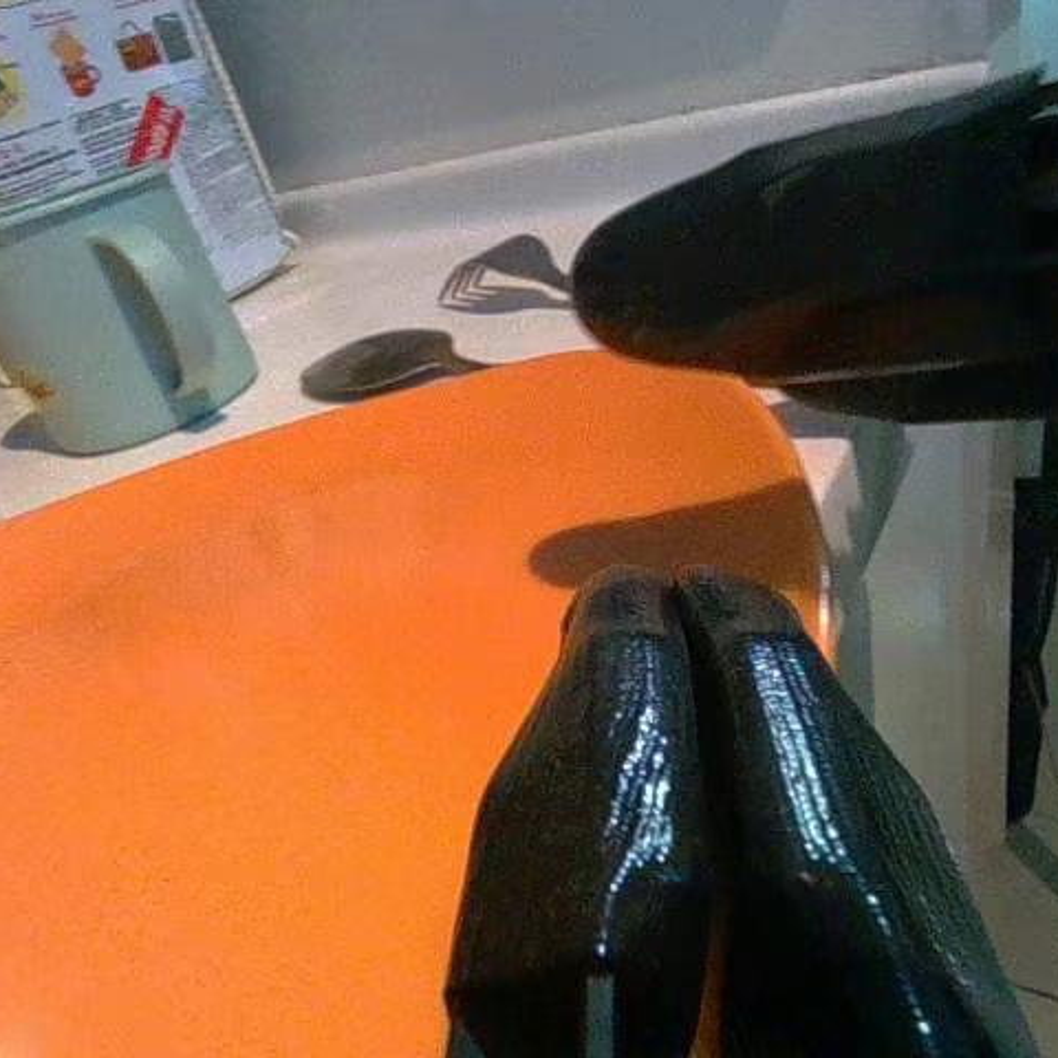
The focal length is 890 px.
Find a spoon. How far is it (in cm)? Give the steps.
Location: (384, 362)
Edge pixels: (303, 383), (453, 346)
Size in the image = sqrt((453 - 303)^2 + (383 - 346)^2) = 154 px
Real size: about 5.6 cm
Distance from the camera = focal length * real size / size in the image = 890 * 5.6 / 154 = 32.4 cm
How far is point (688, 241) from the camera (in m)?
0.119
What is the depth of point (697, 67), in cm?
39.5
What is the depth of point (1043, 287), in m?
0.097
